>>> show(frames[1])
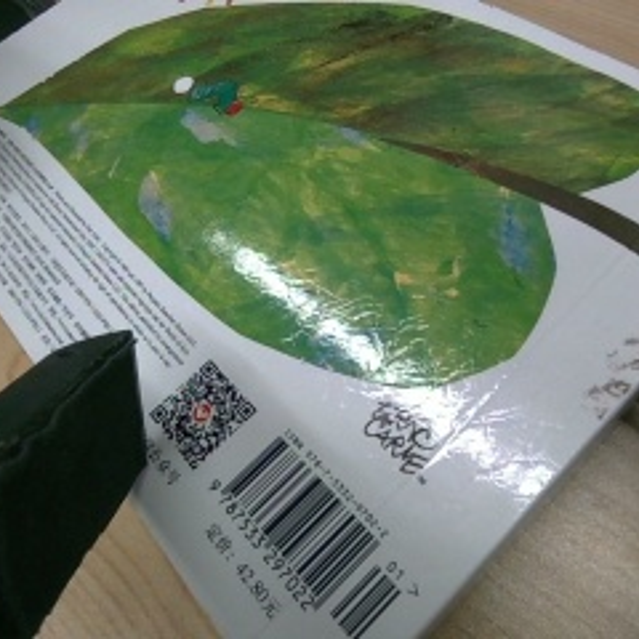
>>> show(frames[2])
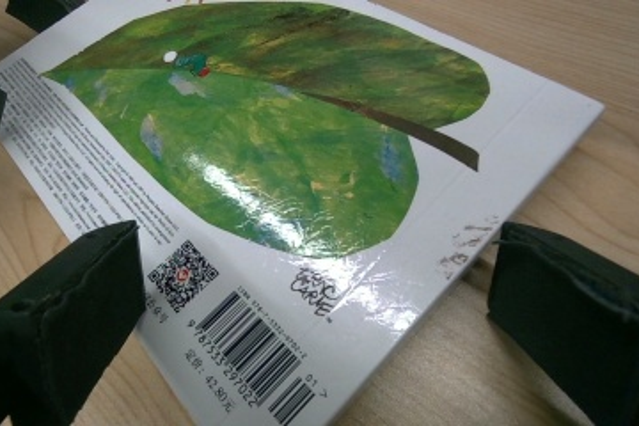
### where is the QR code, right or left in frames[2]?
left

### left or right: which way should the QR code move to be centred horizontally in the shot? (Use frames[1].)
right

